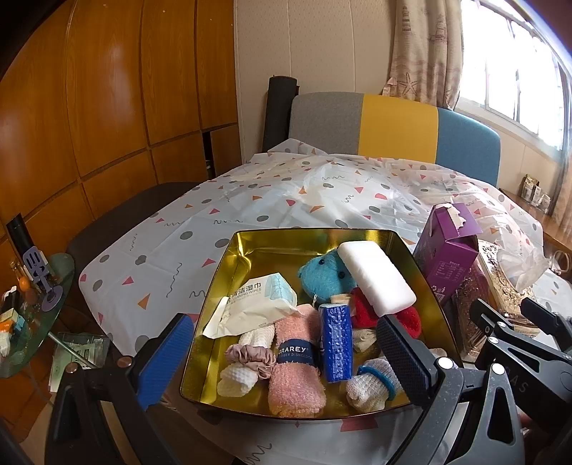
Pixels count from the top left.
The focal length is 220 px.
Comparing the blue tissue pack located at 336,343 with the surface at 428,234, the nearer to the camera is the blue tissue pack located at 336,343.
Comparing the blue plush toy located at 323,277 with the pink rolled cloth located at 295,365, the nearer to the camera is the pink rolled cloth.
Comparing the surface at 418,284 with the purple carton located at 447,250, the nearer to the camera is the purple carton located at 447,250.
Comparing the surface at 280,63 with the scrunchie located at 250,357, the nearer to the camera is the scrunchie located at 250,357.
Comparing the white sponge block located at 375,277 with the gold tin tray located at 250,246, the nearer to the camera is the white sponge block.
